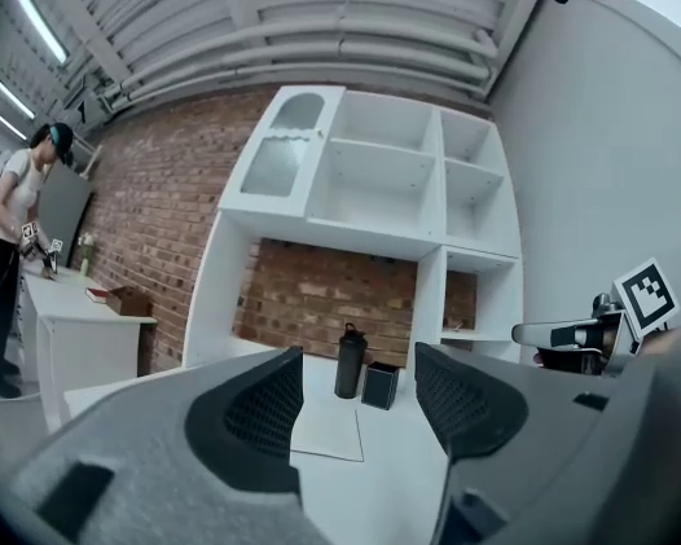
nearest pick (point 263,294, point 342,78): Point 263,294.
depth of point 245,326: 80 cm.
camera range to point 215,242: 56 cm.
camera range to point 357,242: 64 cm.
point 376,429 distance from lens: 41 cm.
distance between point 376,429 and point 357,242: 54 cm.
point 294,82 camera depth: 107 cm.
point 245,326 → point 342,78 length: 172 cm.
